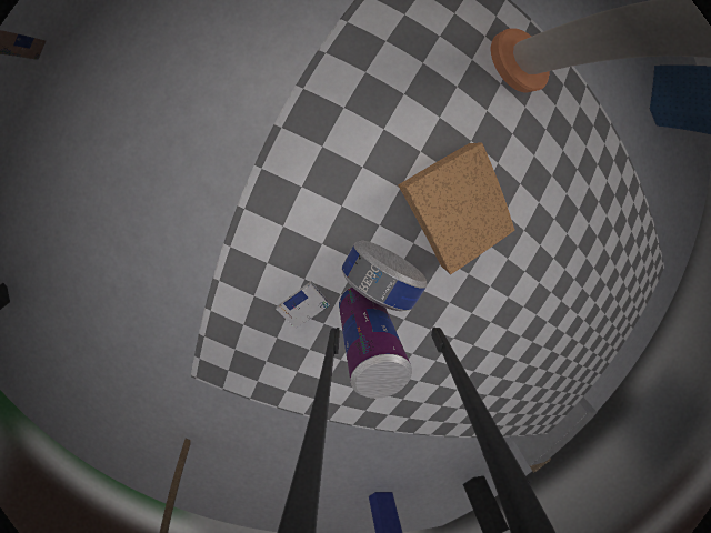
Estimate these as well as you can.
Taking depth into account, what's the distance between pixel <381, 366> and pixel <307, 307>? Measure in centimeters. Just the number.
14.1
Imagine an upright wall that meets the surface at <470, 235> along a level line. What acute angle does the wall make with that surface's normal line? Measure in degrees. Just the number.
0
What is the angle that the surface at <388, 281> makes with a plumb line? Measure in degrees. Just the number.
74
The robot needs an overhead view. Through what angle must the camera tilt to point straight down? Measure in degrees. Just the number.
24
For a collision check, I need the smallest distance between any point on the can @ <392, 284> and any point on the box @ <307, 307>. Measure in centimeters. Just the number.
4.8
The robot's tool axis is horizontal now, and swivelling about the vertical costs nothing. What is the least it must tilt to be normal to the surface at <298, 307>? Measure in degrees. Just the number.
90
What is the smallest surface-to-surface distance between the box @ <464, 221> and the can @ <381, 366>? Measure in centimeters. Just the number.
8.3
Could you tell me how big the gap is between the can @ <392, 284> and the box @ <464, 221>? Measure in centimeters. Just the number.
3.1
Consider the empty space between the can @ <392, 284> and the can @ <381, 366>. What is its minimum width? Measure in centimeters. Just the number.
1.4
